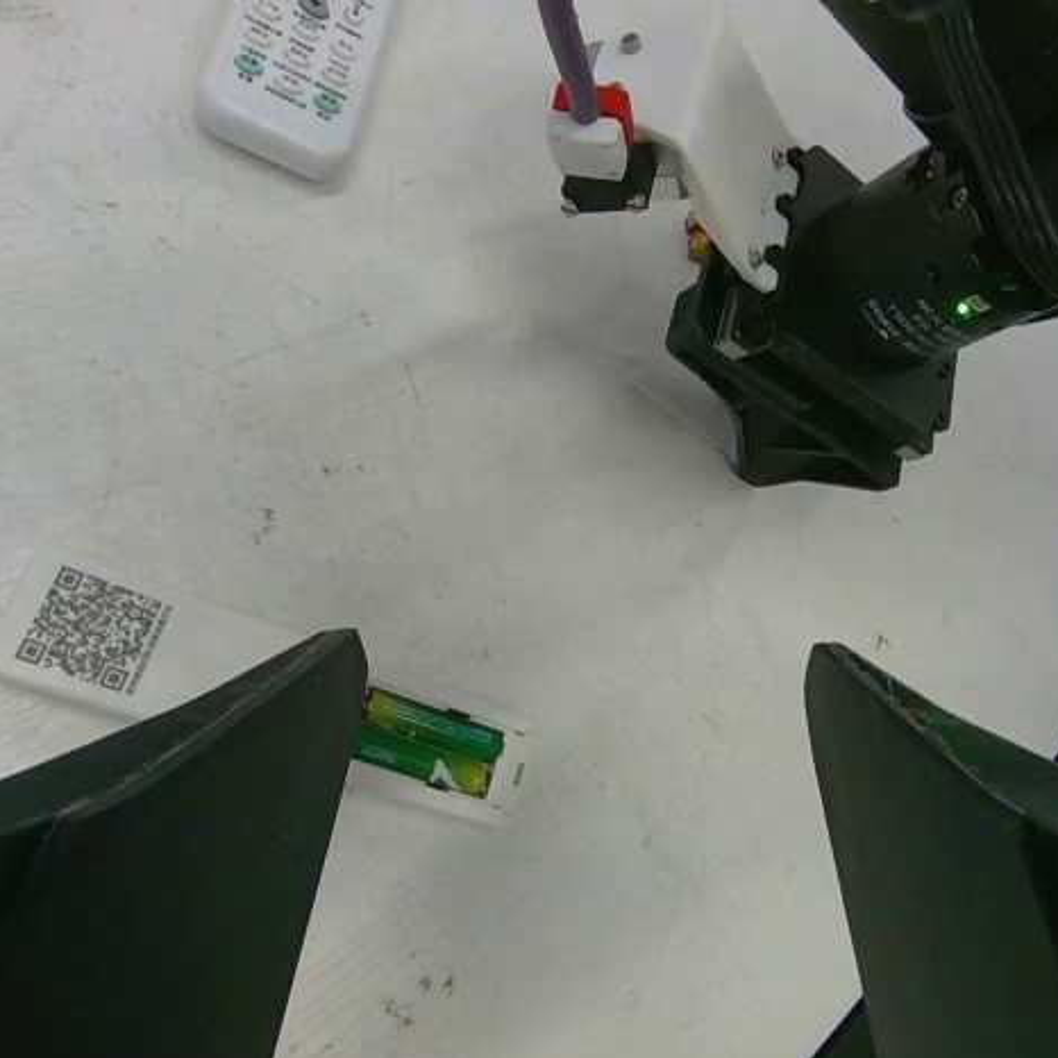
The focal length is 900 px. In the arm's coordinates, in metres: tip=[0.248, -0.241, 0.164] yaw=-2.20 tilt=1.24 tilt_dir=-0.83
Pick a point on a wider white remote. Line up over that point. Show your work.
Wider white remote: at (298, 69)
Spot straight below the gripper: (346, 733)
Offset right in the picture ≈ -0.045 m
Offset up in the picture ≈ 0.207 m
Picture right, in the arm's axes = (cos(yaw), sin(yaw)) = (cos(-2.20), sin(-2.20)) = (-0.589, -0.808)
Picture up, in the arm's axes = (-sin(yaw), cos(yaw)) = (0.808, -0.589)
Move = offset right × picture right + offset up × picture up = -0.045 × (-0.589, -0.808) + 0.207 × (0.808, -0.589) = (0.194, -0.086) m
New position = tip + move = (0.248, -0.241) + (0.194, -0.086) = (0.442, -0.327) m
Length of the move = √(0.194² + (-0.086)²) = 0.212 m
Lined up already (within 0.02 m)? 0.212 ≥ 0.02, so no
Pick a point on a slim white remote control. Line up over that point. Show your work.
Slim white remote control: at (89, 639)
Spot straight below the gripper: (346, 733)
Offset right in the picture ≈ -0.072 m
Offset up in the picture ≈ 0.017 m
Picture right, in the arm's axes = (cos(yaw), sin(yaw)) = (cos(-2.20), sin(-2.20)) = (-0.589, -0.808)
Picture up, in the arm's axes = (-sin(yaw), cos(yaw)) = (0.808, -0.589)
Move = offset right × picture right + offset up × picture up = -0.072 × (-0.589, -0.808) + 0.017 × (0.808, -0.589) = (0.056, 0.048) m
New position = tip + move = (0.248, -0.241) + (0.056, 0.048) = (0.304, -0.193) m
Length of the move = √(0.056² + 0.048²) = 0.074 m
Lined up already (within 0.02 m)? 0.074 ≥ 0.02, so no
